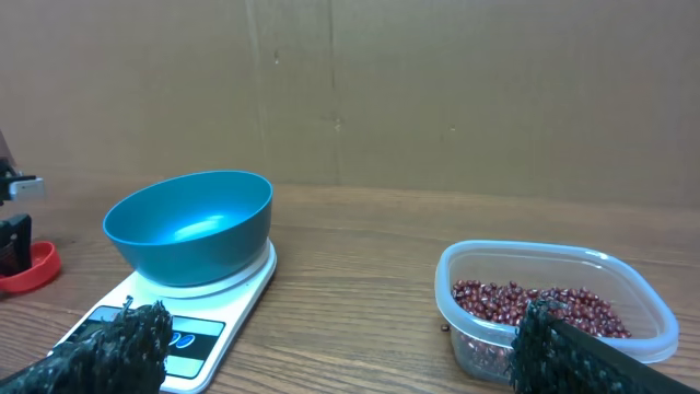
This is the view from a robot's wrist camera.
1. Which image half, left or right, should the arm drop a lid in so it shares a side with the white scale @ 210,308?
Left.
2. Which way should the white scale @ 210,308 be pushed to move it toward the middle of the photo, left or right?
Right.
